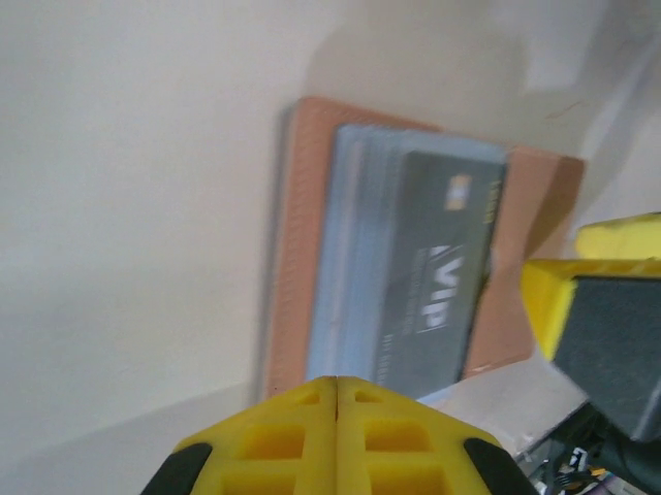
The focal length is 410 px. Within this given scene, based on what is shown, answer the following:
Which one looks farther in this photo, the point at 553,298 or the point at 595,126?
the point at 595,126

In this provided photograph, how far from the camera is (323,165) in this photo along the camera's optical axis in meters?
0.103

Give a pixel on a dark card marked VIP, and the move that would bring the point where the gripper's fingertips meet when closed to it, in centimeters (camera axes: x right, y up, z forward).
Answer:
[444,289], offset (3.8, 2.0, 4.6)

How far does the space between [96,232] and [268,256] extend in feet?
0.134

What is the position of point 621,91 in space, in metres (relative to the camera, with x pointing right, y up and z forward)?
(0.164, 0.088, 0.227)

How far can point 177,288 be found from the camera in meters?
0.094

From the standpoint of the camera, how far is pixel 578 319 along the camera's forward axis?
0.454ft

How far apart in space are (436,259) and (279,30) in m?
0.082

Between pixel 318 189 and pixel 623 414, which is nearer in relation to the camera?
pixel 318 189

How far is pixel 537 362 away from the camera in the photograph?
0.834 feet

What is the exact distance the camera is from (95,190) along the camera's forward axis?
0.258 feet

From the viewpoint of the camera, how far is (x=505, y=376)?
229 millimetres

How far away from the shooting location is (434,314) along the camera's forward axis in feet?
0.458

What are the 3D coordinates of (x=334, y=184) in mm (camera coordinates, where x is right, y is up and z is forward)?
(1, 16, 104)

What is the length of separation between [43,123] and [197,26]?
0.115ft

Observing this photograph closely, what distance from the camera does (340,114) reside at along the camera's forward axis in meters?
0.107

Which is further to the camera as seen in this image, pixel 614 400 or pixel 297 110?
pixel 614 400
